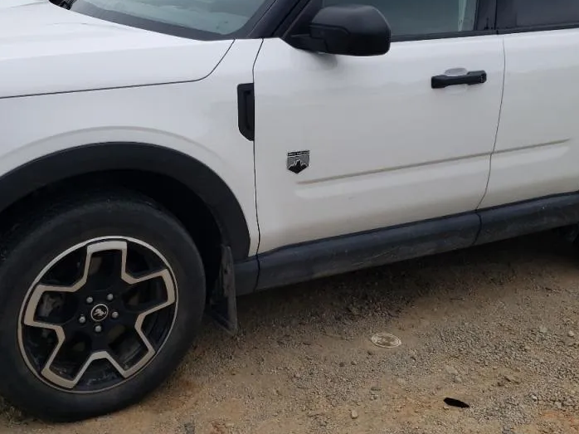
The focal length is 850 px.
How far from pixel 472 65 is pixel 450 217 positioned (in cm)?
68

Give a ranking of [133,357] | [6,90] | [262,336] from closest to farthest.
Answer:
[6,90]
[133,357]
[262,336]

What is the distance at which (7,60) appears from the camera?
2.58 metres

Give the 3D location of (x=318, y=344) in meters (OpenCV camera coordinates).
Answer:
(0.12, 0.54, 3.72)

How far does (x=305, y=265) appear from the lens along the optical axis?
3.36 m

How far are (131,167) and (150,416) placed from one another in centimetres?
94

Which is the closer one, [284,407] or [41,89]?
[41,89]

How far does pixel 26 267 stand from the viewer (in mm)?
2687

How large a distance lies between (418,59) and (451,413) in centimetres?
136

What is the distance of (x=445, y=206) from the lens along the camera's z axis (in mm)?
3716

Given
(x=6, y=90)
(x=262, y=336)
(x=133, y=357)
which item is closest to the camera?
(x=6, y=90)

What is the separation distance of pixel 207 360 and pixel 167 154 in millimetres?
1053

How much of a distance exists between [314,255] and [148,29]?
3.57ft

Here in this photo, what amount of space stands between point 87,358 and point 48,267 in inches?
15.7

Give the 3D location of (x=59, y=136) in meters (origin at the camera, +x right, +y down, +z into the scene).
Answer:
(-0.72, -0.25, 2.62)

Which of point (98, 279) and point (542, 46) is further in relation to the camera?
point (542, 46)

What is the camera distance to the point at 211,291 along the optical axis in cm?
331

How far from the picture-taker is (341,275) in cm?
444

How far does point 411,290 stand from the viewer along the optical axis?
4.32m

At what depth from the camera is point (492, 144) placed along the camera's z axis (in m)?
3.71

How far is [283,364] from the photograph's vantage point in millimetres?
3538

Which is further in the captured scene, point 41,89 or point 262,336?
point 262,336

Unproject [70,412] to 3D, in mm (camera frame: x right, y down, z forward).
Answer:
(-759, 671, 2972)
